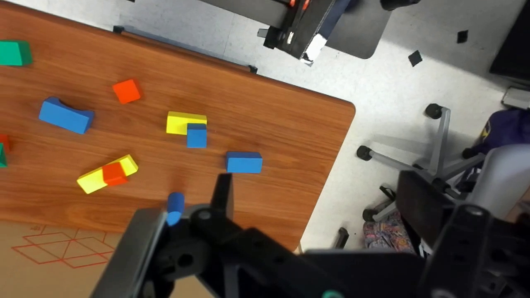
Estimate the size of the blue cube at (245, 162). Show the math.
Actual size ≈ 6.1 cm
Endpoints: (226, 162), (262, 162)
Size in pixels = 262 - 226 = 36 px
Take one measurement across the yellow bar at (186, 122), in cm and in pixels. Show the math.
Actual size ≈ 3.3 cm
Endpoints: (185, 134), (187, 113)
Size in pixels = √((187 - 185)² + (134 - 113)²) = 21 px
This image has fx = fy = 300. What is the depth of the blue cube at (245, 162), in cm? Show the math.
Depth = focal length · actual size / size in pixels = 300 · 6.1 / 36 = 50.8 cm
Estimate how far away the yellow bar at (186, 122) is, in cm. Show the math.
Depth = focal length · actual size / size in pixels = 300 · 3.3 / 21 = 47.1 cm
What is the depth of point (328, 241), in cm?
168.2
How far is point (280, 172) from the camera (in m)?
0.57
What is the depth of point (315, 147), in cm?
56.3
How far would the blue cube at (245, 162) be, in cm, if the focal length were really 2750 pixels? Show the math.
Depth = focal length · actual size / size in pixels = 2750 · 6.1 / 36 = 466.0 cm
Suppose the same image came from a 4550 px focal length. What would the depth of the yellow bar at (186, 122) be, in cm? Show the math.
Depth = focal length · actual size / size in pixels = 4550 · 3.3 / 21 = 715.0 cm
